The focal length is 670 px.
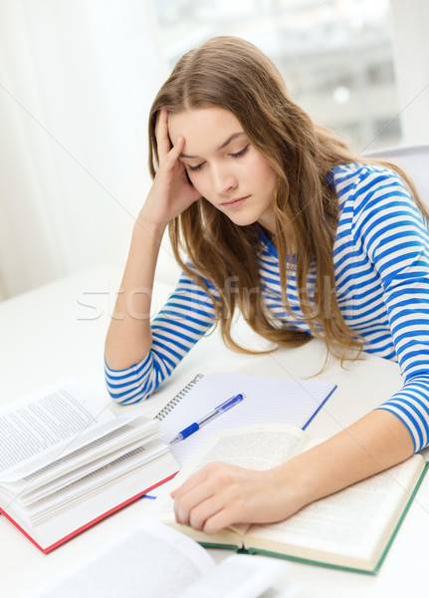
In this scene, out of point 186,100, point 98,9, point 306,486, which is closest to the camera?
point 306,486

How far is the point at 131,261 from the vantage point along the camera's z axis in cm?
119

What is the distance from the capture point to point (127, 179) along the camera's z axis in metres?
2.22

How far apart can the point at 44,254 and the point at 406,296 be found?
1985 millimetres

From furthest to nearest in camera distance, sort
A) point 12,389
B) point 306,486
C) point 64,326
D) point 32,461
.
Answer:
point 64,326 → point 12,389 → point 32,461 → point 306,486

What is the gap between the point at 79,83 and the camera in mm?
2219

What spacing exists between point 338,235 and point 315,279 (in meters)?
0.10

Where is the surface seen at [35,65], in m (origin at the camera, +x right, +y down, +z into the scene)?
(-0.62, -0.81, 2.33)

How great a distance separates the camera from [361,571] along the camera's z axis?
62 cm

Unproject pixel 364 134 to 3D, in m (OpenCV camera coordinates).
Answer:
(0.54, -0.59, 2.39)

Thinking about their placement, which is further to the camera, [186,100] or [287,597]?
[186,100]

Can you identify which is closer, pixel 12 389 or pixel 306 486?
pixel 306 486

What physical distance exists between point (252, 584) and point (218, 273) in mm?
747

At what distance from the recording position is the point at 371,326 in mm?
1139

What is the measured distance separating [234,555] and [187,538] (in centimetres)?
7

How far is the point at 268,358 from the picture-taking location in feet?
3.86

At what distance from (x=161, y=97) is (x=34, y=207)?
5.41 ft

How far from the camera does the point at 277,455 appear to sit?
802mm

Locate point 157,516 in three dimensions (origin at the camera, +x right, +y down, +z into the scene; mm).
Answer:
(-63, 243, 750)

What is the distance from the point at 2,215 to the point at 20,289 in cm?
31

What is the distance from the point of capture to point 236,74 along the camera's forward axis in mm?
994

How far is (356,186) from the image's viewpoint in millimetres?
1060

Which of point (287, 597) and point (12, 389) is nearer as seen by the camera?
point (287, 597)
